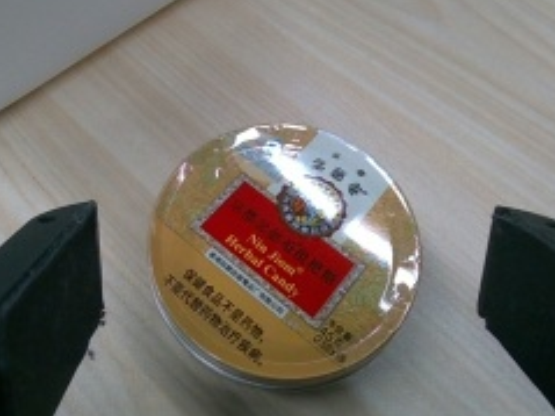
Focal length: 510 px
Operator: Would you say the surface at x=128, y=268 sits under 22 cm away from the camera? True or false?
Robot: true
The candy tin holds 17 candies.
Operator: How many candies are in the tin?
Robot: The tin holds 17 candies.
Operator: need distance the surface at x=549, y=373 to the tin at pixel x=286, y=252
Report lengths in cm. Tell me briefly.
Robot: Just about 6.0 cm.
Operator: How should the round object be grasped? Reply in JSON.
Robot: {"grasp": "close the jaws on opposite sides of the rim", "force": "gentle but firm", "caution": "keep it level and avoid pressing on the shiny top"}
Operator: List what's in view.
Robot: In view are a round candy tin, a light wood-grain surface, two dark gripper fingers and part of a pale object in the corner.
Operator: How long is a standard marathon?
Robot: A standard marathon is about 42.2 kilometres long.
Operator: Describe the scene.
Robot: A round, mostly gold tin of herbal candy with a red label sits on a light wood-grain surface. Two dark gripper fingers reach in from the left and right edges. Part of a pale, flat object shows in the upper left corner.
